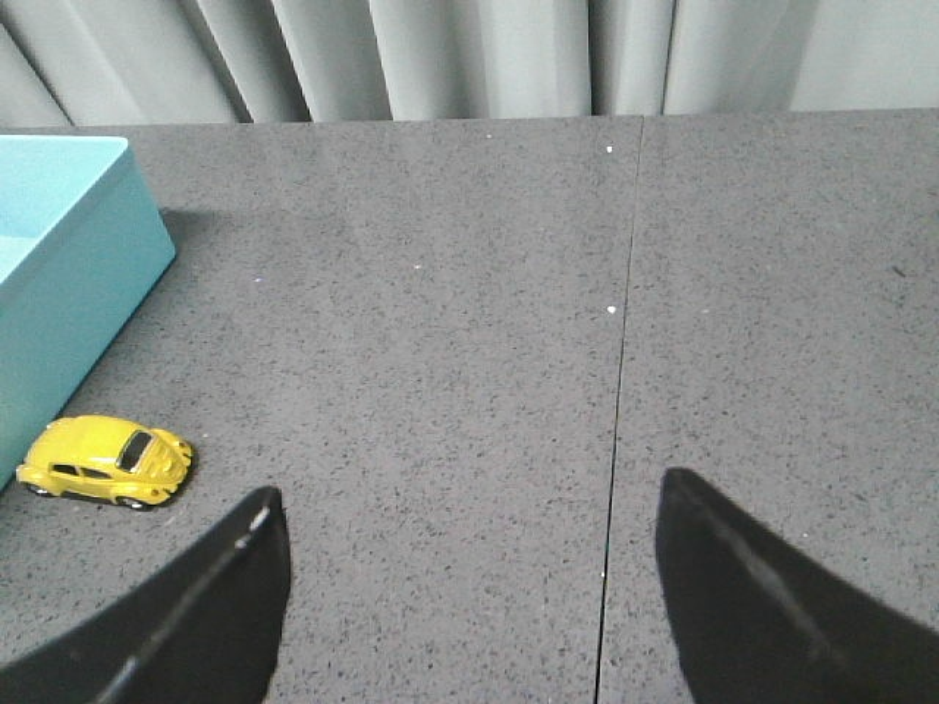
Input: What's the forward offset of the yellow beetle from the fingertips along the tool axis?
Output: Roughly 26.0 centimeters ahead of the tips.
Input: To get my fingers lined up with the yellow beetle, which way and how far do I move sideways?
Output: Approximately 19.6 centimeters left.
